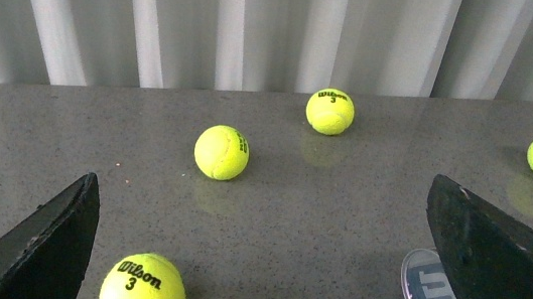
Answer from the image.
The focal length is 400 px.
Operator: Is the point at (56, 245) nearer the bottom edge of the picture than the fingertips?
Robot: yes
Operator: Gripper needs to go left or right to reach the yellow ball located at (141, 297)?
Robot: left
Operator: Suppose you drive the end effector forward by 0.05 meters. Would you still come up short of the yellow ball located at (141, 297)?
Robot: yes
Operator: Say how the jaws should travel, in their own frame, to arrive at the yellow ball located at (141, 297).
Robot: 0.070 meters left, 0.207 meters down and 0.112 meters forward
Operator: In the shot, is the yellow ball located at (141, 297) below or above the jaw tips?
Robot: below
